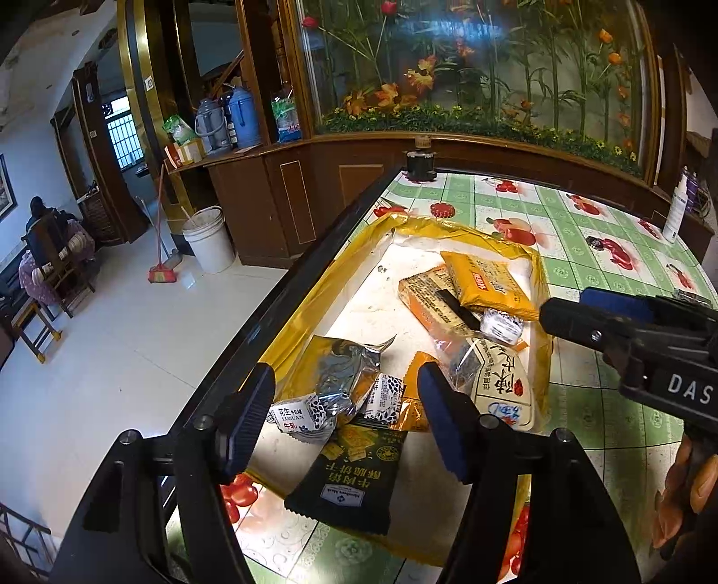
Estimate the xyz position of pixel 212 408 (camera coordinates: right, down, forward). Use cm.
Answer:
(-11.0, 9.4, 19.7)

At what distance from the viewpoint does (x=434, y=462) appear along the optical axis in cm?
15.0

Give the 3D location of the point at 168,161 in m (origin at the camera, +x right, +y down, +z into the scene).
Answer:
(-1.172, -0.887, 1.407)

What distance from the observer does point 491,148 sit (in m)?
0.944

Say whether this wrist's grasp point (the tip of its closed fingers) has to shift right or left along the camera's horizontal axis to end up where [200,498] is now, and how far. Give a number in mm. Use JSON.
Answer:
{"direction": "left", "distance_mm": 33}

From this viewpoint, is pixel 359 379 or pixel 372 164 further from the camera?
pixel 372 164

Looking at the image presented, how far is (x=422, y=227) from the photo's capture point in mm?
301

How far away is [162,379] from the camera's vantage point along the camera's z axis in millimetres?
1133

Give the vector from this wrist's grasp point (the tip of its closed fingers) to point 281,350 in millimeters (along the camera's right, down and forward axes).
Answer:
(-46, 6, 66)

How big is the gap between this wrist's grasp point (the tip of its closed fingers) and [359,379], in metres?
0.045

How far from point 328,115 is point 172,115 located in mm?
1125

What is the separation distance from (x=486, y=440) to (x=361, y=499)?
7.8cm

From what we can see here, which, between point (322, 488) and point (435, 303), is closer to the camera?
point (322, 488)

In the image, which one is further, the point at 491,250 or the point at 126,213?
the point at 126,213

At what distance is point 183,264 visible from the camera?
76.13 inches

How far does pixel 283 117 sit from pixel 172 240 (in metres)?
1.544

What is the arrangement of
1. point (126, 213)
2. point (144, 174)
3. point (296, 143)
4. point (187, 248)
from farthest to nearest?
point (144, 174) → point (126, 213) → point (187, 248) → point (296, 143)

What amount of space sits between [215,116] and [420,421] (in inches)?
64.03

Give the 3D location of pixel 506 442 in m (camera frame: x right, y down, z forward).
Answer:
(0.046, 0.042, 0.061)

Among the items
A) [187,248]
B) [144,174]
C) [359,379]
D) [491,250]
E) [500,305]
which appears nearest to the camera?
[359,379]

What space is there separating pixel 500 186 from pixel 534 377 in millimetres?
458

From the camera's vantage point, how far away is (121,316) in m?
1.563

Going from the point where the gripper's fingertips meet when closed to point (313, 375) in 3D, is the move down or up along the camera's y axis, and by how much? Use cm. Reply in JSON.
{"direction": "down", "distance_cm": 2.2}

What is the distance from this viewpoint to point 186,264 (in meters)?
1.912

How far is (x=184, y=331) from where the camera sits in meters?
1.373

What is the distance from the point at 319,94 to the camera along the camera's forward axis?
111.0cm

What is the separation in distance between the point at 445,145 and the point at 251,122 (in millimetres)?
991
